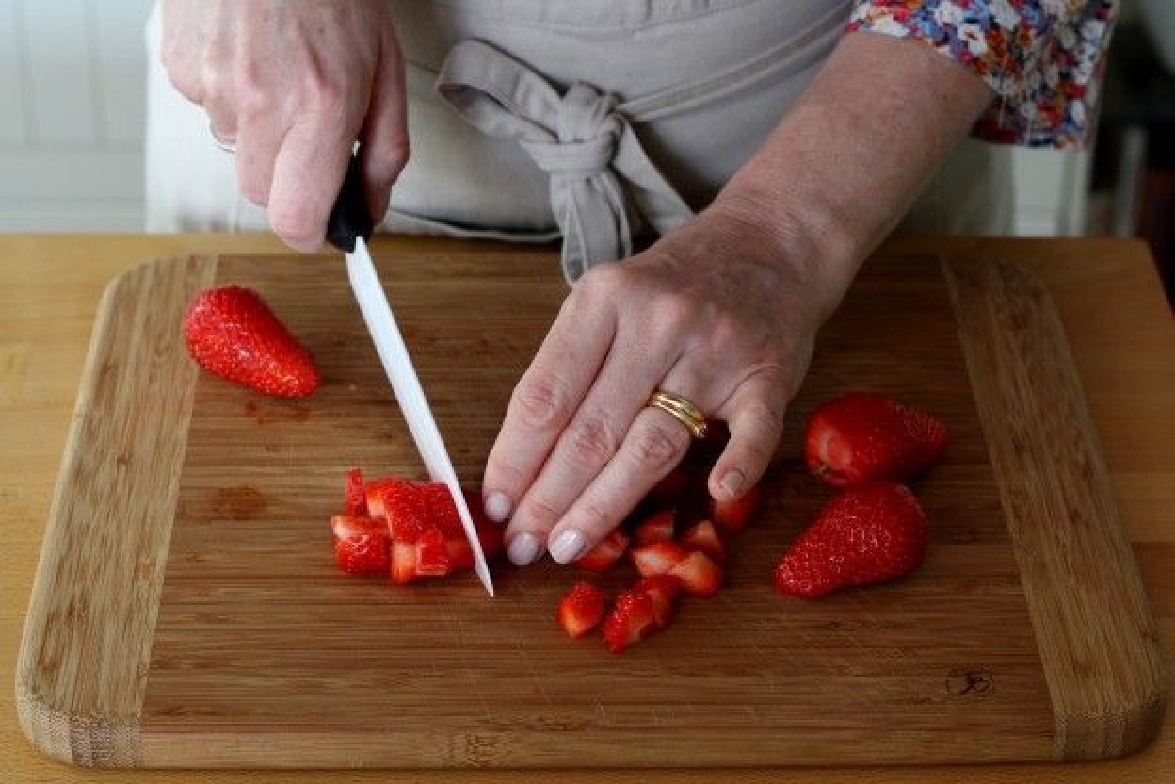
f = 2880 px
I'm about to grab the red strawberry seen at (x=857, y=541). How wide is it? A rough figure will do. The red strawberry seen at (x=857, y=541): about 29mm.
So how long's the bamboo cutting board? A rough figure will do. Roughly 336mm at its longest.
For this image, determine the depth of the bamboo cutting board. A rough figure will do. Looks like 862mm.
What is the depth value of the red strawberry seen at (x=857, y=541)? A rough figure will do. 895mm, roughly.
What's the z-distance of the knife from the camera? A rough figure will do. Estimated at 937mm.
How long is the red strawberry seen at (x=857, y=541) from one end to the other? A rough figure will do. 51mm.
